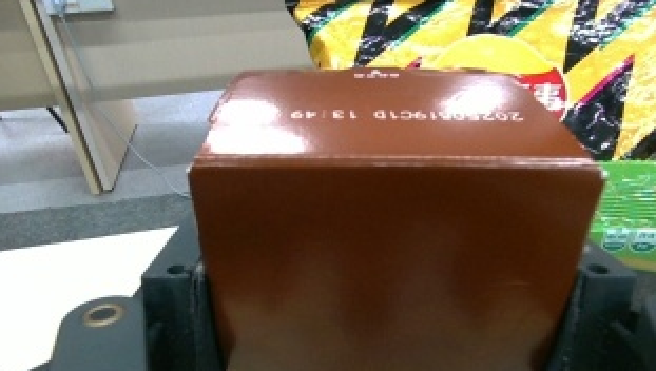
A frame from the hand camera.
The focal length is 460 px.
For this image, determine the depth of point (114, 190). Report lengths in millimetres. approximately 1532 millimetres
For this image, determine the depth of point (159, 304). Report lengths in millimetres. approximately 70 millimetres
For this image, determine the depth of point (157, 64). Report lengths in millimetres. approximately 1354 millimetres
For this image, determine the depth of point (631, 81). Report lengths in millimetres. approximately 188 millimetres
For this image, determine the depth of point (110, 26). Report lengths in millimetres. approximately 1271 millimetres
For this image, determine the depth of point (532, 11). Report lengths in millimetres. approximately 194 millimetres
